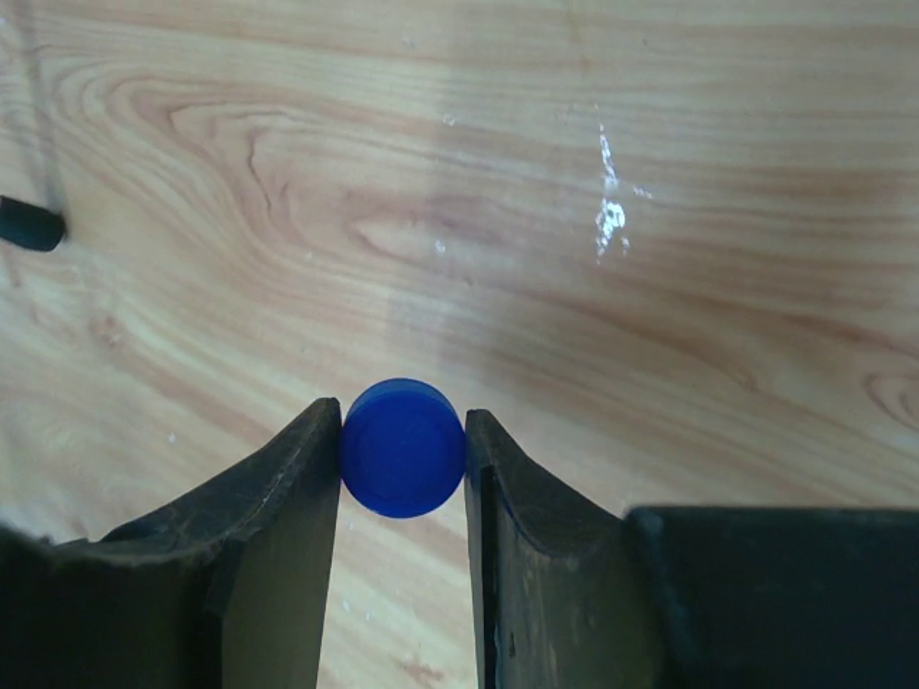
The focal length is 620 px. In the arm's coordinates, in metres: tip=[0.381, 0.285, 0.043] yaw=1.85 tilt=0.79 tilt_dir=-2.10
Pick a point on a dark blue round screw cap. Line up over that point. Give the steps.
Dark blue round screw cap: at (401, 434)
Spot straight below the gripper: (402, 415)
Error right in the image ≈ 0.010 m
Error up in the image ≈ 0.003 m
Image right, in the arm's axes = (cos(yaw), sin(yaw)) = (cos(1.85), sin(1.85)) = (-0.276, 0.961)
Image up, in the arm's axes = (-sin(yaw), cos(yaw)) = (-0.961, -0.276)
Move = error right · image right + error up · image up = 0.010 · (-0.276, 0.961) + 0.003 · (-0.961, -0.276) = (-0.006, 0.009) m
Goal = tip + move = (0.381, 0.285) + (-0.006, 0.009) = (0.375, 0.294) m
Length of the move = √((-0.006)² + 0.009²) = 0.011 m
Lined up before moving (within 0.02 m)? 0.011 < 0.02, so yes
